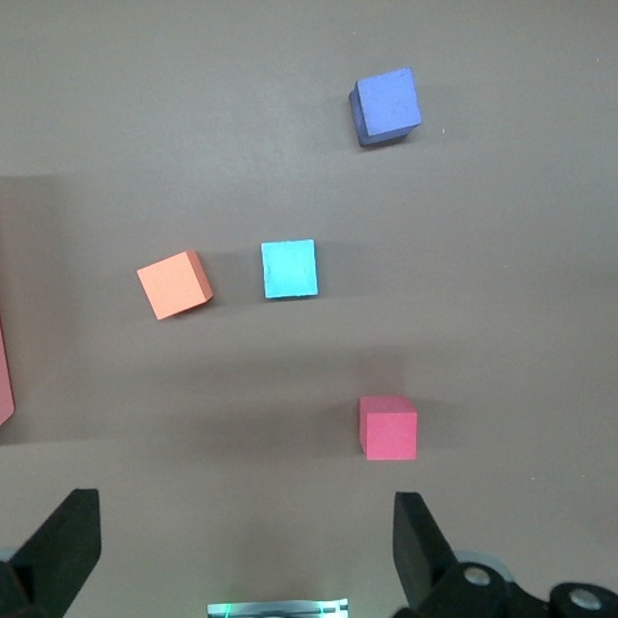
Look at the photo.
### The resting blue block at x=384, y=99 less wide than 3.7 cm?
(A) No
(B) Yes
A

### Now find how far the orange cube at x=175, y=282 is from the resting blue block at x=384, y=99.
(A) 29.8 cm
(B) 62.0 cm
A

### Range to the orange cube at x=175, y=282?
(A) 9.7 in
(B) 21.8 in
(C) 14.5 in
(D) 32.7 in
B

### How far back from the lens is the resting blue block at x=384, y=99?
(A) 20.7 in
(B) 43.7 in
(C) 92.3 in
A

